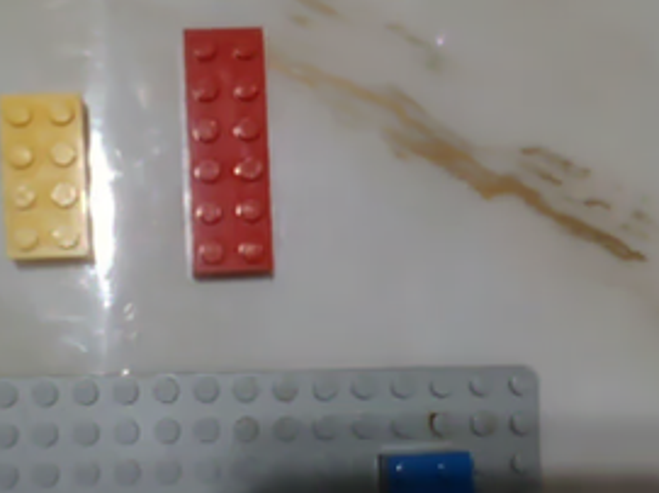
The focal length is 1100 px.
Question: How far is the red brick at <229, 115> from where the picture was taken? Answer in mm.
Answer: The camera is 221 mm from the red brick at <229, 115>.

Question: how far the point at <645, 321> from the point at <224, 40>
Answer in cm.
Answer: About 10.3 cm.

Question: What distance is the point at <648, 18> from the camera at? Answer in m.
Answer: Estimated at 0.238 m.

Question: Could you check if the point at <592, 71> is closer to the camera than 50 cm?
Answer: Yes.

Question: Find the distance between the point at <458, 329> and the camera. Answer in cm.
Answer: Somewhere near 22.6 cm.

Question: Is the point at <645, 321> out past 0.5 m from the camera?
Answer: No.

